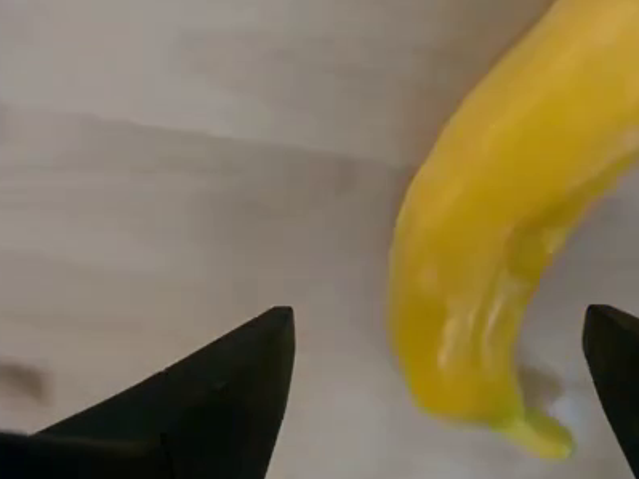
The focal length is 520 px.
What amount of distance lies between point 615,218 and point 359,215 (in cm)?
6.7

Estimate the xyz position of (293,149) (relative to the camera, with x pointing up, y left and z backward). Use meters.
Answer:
(0.023, 0.006, -0.134)

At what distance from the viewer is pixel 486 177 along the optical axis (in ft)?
0.320

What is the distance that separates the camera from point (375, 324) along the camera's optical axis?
0.523 feet

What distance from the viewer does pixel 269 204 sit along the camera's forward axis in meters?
0.144

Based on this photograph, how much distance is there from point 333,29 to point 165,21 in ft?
0.129

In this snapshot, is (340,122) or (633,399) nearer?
(633,399)

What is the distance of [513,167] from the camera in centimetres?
9.5

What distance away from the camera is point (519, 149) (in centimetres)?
9.3

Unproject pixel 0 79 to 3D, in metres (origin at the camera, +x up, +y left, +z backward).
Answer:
(0.040, 0.079, -0.141)

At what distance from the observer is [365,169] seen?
0.436 ft

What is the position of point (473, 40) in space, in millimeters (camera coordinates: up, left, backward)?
(44, -34, -111)

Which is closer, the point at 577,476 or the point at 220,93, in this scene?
the point at 220,93

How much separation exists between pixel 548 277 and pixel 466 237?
0.050 meters

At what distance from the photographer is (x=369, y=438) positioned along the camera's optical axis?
0.188 metres

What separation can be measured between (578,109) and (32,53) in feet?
0.417

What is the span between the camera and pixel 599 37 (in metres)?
0.082

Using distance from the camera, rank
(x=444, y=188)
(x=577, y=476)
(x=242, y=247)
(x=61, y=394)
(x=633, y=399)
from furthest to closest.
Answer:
(x=61, y=394) > (x=577, y=476) > (x=242, y=247) > (x=444, y=188) > (x=633, y=399)

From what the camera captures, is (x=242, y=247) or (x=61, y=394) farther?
(x=61, y=394)

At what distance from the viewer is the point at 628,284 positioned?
134 millimetres

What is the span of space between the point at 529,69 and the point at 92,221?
0.127 metres

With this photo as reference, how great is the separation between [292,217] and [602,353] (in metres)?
0.085

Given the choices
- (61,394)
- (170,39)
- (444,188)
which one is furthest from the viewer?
(61,394)
